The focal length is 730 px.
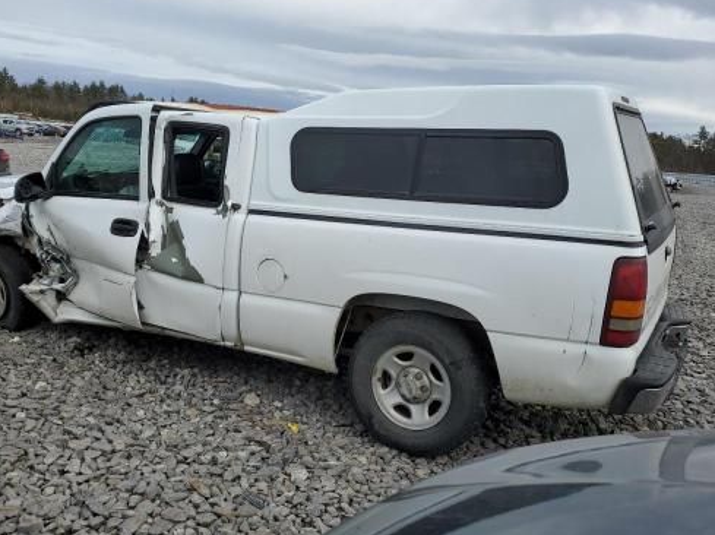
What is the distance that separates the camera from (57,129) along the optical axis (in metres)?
54.8

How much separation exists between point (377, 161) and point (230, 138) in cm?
104

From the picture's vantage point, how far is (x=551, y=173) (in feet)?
12.6

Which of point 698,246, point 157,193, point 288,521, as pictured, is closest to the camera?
point 288,521

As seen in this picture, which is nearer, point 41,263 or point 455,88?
point 455,88

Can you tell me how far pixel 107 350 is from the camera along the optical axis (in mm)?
5616

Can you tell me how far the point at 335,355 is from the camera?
447cm

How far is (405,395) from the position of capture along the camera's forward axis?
4.28m

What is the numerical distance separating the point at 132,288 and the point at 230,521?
2017 mm

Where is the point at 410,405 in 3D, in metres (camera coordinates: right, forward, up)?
(0.31, 4.29, -0.81)

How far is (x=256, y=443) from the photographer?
14.3 ft

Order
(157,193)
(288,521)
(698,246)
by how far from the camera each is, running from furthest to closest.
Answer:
(698,246), (157,193), (288,521)

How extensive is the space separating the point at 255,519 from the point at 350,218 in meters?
1.72

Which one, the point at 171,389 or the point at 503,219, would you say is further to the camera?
the point at 171,389

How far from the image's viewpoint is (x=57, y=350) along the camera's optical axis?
18.2 ft

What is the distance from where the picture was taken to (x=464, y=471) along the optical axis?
2.29 metres

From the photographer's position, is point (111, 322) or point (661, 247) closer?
point (661, 247)

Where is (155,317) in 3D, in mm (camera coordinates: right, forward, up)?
(-1394, 4964, -348)

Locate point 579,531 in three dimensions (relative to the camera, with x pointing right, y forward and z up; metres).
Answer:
(0.51, 1.72, -0.61)

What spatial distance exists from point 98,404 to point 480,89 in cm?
309

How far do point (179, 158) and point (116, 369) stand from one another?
1634 millimetres

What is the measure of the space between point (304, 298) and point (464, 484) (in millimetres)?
2354

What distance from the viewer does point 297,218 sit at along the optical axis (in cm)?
438
